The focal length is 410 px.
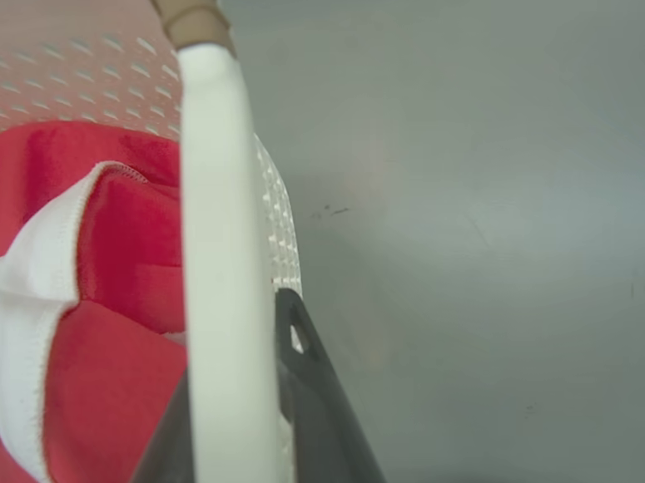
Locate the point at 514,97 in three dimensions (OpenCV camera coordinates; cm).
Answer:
(14.6, -10.9, 34.3)

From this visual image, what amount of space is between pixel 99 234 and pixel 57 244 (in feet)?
0.05

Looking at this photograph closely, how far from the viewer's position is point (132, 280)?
139mm

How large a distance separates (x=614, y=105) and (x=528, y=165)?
75 millimetres

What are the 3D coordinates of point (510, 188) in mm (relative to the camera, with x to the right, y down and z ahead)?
(147, -41, 346)

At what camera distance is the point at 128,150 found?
0.17 m

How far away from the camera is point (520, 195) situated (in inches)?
13.65

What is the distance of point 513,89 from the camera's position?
342mm

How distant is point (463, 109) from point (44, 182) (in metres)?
0.30

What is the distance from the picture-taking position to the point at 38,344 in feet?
0.32

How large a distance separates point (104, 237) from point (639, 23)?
0.40 meters

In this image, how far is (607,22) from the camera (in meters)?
0.34

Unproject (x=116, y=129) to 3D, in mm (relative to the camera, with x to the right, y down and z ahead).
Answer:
(-88, -48, 171)

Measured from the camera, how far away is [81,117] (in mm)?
172

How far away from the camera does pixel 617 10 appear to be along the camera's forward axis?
1.102ft

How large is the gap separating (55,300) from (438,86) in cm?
31.6

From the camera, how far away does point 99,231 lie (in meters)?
0.13
